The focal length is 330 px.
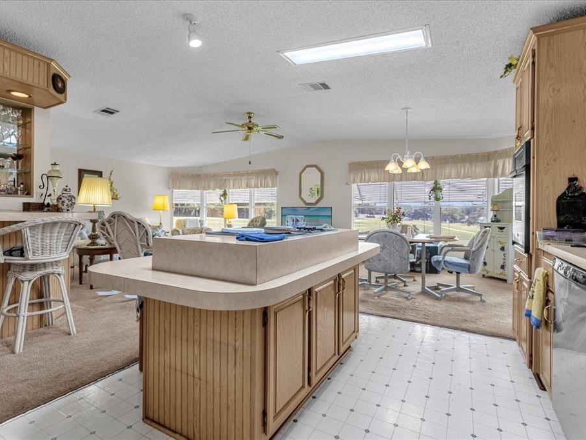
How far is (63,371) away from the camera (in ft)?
7.09

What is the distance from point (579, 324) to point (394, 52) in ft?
7.93

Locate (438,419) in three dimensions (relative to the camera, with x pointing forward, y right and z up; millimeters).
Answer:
(1767, 785, -1071)

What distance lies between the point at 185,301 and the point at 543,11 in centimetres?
278

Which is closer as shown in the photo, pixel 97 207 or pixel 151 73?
pixel 151 73

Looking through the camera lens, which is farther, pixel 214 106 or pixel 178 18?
pixel 214 106

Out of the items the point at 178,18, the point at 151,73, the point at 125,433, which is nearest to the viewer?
the point at 125,433

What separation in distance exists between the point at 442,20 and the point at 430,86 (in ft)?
4.03

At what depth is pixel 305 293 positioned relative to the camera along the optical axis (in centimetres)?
169

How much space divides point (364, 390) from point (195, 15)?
279 centimetres

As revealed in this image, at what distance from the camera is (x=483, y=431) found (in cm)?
167

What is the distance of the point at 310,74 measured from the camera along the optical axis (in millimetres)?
3370

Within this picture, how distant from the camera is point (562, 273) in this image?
153cm

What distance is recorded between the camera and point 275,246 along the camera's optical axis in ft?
4.71

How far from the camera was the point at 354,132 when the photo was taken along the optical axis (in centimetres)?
597

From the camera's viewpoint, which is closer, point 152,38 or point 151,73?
point 152,38

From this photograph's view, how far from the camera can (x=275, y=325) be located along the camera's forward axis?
1.44 m

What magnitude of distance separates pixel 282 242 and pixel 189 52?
2305 mm

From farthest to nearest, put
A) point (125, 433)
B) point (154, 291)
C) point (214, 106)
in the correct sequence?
point (214, 106) > point (125, 433) > point (154, 291)

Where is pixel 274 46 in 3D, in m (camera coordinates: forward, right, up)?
(2.80, -0.16, 1.48)

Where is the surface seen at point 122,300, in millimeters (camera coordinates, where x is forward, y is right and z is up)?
(3871, -2021, -953)

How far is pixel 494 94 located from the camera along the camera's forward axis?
3666 mm

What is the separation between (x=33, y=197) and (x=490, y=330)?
454 centimetres
